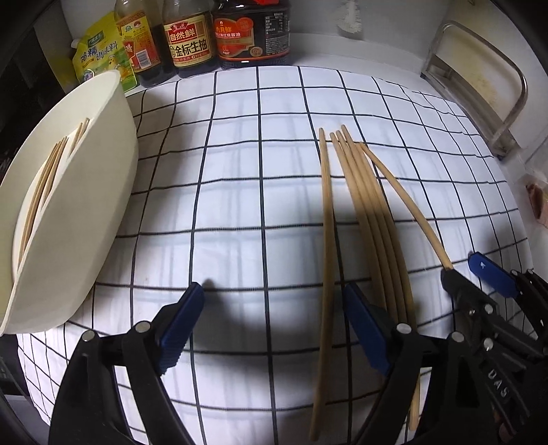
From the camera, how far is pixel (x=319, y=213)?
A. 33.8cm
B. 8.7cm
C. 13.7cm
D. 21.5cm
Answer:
C
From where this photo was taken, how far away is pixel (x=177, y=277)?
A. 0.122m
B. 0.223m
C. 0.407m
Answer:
A
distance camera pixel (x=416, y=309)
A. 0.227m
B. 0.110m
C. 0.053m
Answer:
B
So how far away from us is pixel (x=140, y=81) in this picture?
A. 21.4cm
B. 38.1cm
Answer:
A
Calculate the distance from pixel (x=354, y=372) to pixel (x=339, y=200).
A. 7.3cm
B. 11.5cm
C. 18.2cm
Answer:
B
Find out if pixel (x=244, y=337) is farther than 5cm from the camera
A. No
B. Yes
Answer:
B
